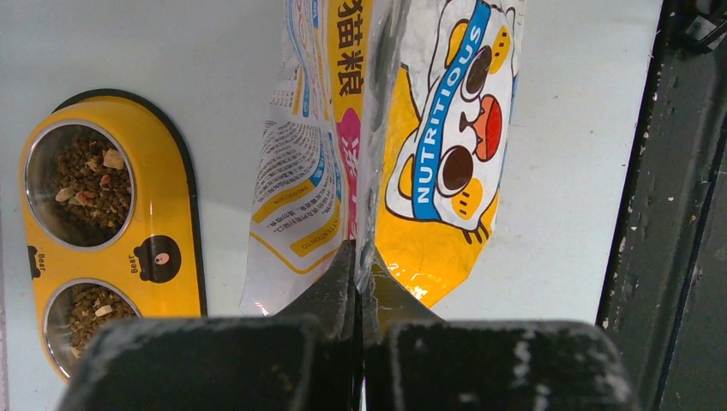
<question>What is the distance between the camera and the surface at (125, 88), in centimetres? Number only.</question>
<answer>41.1</answer>
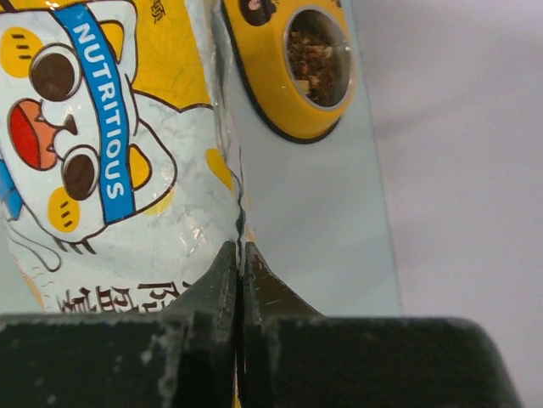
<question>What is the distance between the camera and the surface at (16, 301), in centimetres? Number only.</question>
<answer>29.0</answer>
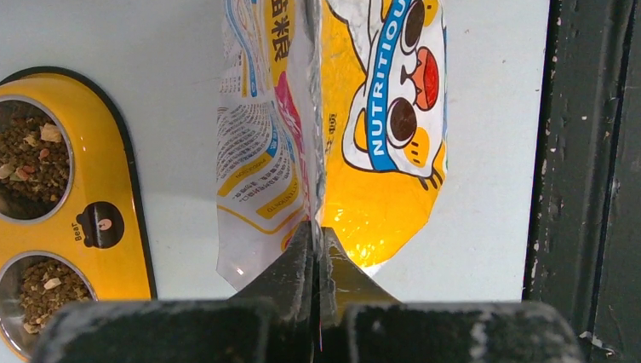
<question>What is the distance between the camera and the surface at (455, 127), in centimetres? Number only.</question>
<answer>36.0</answer>
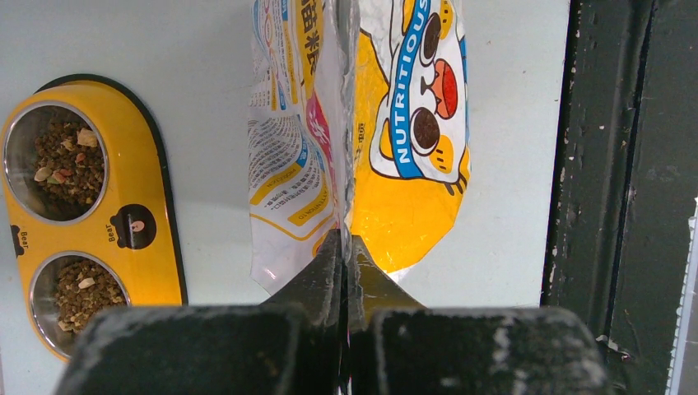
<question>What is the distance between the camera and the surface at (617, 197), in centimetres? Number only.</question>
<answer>34.1</answer>
